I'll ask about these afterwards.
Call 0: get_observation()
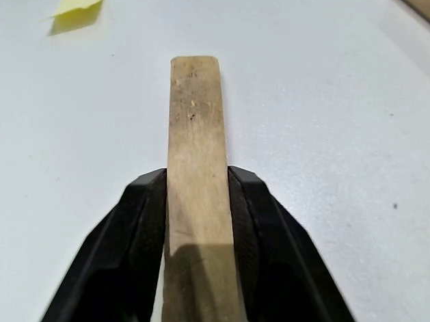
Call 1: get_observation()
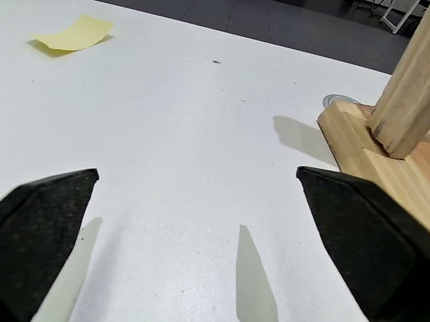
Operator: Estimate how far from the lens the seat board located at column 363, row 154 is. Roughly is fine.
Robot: 17 centimeters.
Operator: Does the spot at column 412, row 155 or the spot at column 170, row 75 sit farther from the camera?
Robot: The spot at column 170, row 75.
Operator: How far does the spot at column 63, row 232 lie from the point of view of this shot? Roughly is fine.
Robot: 7 centimeters.
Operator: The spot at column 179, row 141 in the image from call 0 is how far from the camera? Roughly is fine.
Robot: 10 centimeters.
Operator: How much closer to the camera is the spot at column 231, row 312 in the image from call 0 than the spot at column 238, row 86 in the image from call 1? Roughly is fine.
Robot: 17 centimeters.
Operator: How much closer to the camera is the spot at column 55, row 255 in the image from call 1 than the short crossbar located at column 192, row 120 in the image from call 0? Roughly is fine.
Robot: 4 centimeters.
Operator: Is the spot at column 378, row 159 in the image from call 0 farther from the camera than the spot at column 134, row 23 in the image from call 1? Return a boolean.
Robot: False
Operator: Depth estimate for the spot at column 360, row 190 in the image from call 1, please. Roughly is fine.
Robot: 6 centimeters.
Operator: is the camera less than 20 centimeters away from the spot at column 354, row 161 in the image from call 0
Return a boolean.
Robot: True
